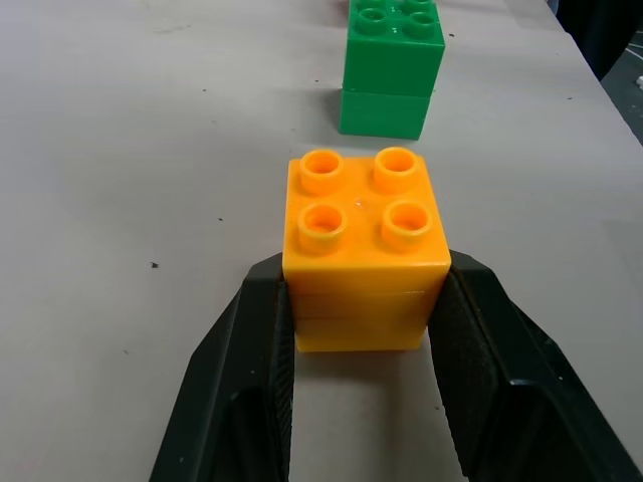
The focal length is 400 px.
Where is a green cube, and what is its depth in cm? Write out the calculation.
Position in the image: (396, 40)
Edge pixels: (347, 42), (443, 50)
Apparent size = sqrt((443 - 347)**2 + (50 - 42)**2) = 96 px
Real size ~ 3.2 cm
Distance from the camera = focal length * real size / apparent size = 400 * 3.2 / 96 = 13.3 cm
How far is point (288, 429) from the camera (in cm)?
7.9
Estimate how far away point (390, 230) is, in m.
0.075
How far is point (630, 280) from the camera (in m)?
0.119
